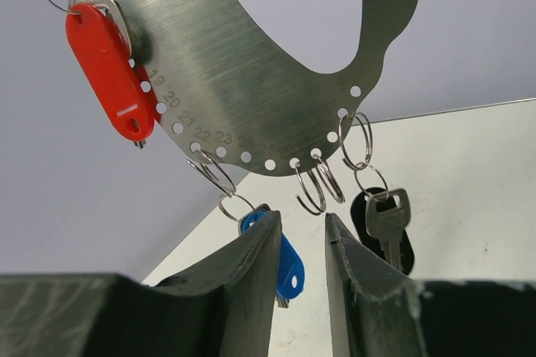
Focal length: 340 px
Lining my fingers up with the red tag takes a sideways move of 7.1 cm left.
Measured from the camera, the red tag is 11.6 cm away.
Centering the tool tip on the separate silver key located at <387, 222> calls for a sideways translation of 4.1 cm right.
